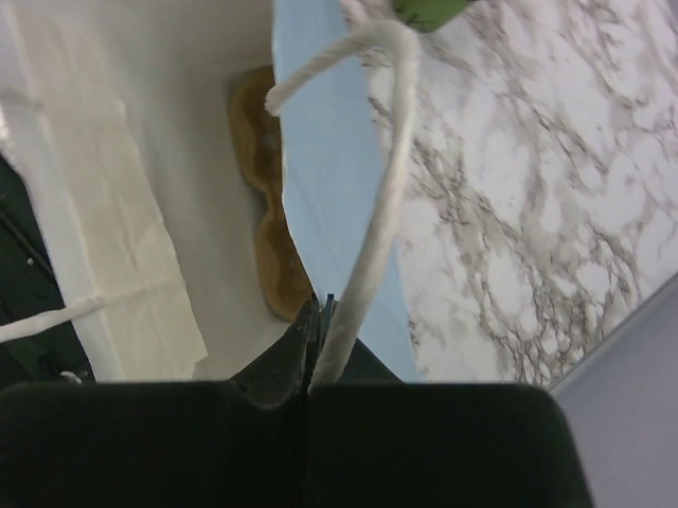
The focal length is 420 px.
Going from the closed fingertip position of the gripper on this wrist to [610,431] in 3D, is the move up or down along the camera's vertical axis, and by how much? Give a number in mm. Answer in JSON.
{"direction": "down", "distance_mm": 175}

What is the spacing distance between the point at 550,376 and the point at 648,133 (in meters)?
0.326

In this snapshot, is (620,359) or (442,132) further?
(620,359)

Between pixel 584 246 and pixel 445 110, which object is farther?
pixel 584 246

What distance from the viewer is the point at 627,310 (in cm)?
52.4

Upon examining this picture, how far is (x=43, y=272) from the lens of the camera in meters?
0.362

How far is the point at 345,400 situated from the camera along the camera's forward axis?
33 millimetres

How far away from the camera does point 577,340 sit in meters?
0.507

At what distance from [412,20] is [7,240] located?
0.418m

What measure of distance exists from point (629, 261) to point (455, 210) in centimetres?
25.5

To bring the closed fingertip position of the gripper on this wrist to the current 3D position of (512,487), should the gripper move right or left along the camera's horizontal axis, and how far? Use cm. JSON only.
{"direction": "right", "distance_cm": 1.8}

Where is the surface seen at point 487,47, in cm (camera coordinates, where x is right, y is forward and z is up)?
(16.0, 45.2, 23.0)

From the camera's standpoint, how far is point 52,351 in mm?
366

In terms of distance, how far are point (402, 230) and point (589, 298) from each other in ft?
0.861

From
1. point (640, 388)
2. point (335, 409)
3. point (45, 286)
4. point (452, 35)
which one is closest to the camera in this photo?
point (335, 409)

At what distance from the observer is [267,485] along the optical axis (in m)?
0.055

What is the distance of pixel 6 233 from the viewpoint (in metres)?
0.354

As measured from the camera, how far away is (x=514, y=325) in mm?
483

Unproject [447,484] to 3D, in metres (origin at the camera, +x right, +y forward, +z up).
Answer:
(0.008, 0.029, -0.016)

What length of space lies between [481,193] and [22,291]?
0.457 metres

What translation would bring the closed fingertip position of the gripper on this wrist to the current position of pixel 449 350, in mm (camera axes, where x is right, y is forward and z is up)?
(127, 316, -86)

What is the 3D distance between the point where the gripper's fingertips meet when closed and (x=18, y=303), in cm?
34.7

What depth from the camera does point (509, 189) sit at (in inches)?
18.50

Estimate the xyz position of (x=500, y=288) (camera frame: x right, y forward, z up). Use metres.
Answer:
(0.182, 0.475, -0.037)

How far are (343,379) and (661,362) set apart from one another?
572mm

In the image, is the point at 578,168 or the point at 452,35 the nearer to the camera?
the point at 452,35

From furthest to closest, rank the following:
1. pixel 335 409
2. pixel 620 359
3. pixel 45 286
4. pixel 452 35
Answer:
pixel 620 359 > pixel 452 35 > pixel 45 286 > pixel 335 409
